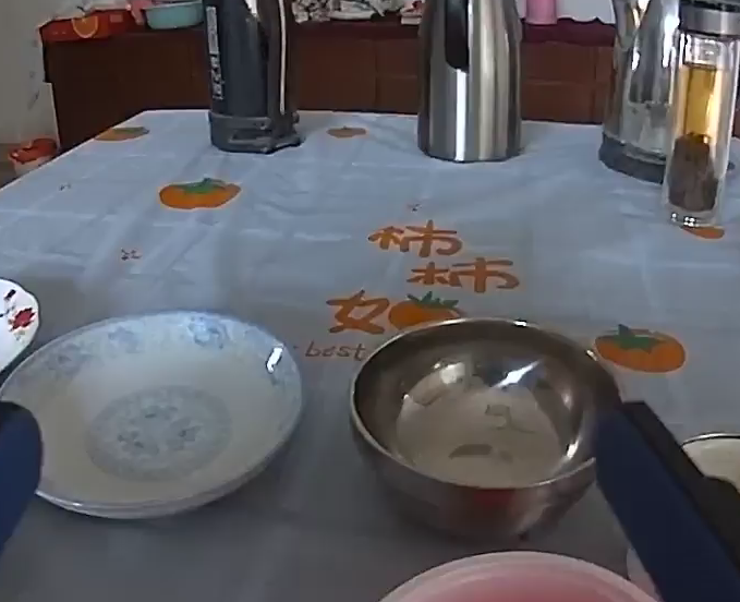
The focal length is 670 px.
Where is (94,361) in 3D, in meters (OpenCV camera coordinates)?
(-0.172, 0.041, 0.395)

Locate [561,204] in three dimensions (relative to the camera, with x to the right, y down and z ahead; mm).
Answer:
(196, -94, 656)

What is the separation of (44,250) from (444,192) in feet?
1.332

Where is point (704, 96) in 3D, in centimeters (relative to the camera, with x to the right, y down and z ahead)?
(31.8, -18.1, 55.0)

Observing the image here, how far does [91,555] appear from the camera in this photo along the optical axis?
0.918 feet

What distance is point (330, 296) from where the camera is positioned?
0.500 meters

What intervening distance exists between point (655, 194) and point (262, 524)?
56.3cm

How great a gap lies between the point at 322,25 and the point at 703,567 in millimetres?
2582

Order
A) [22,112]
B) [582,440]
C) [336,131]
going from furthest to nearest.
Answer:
1. [22,112]
2. [336,131]
3. [582,440]

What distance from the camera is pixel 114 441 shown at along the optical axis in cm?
34.7

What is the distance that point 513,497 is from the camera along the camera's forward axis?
0.255m

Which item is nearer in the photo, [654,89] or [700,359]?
[700,359]

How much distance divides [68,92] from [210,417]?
2.855 metres

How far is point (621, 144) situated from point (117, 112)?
2.512m

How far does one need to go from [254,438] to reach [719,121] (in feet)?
1.650

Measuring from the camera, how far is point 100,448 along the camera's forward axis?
34.1cm

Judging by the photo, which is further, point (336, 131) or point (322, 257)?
point (336, 131)

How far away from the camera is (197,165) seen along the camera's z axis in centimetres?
78.1

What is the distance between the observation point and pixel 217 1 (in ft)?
2.436

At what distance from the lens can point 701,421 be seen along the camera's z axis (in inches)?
14.00

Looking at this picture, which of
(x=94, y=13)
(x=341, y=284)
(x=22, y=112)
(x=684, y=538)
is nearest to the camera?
(x=684, y=538)

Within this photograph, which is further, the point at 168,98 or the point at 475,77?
the point at 168,98

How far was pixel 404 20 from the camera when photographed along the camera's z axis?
242.1 cm
